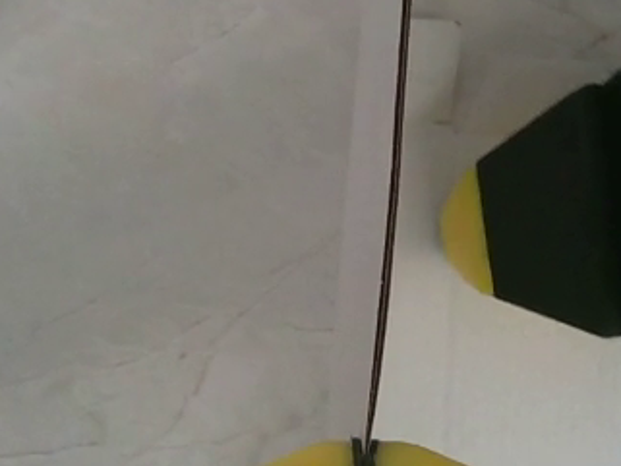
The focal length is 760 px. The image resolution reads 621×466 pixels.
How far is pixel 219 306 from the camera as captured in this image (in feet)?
0.813

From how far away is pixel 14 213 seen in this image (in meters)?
0.261

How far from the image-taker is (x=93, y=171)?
0.260m

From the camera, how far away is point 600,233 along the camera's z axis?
166mm

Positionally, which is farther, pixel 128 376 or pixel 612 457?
pixel 128 376

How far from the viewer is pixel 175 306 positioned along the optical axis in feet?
0.819

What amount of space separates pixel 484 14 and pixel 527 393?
12.4 cm

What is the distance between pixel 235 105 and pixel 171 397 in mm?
97

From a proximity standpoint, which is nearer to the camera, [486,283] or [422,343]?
[486,283]

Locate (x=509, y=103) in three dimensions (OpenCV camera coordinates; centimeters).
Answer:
(6.5, -4.3, 24.4)

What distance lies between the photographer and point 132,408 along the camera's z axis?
0.247 metres

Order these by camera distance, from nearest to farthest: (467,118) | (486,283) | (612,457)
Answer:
1. (486,283)
2. (612,457)
3. (467,118)

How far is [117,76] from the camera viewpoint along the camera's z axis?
26.4 cm

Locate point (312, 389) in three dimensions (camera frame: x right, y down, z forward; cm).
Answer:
(0.1, 4.9, 24.0)

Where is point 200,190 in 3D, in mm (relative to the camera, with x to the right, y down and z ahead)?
(-36, -14, 254)

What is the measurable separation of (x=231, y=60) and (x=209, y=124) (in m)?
0.023

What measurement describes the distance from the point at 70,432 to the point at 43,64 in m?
0.125

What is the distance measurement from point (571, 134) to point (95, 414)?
0.170 meters

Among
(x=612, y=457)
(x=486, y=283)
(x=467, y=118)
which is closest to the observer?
(x=486, y=283)

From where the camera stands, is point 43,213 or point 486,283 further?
point 43,213

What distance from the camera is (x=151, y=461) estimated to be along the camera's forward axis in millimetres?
244

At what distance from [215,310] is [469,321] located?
0.265 feet

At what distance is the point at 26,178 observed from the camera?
26.3 cm
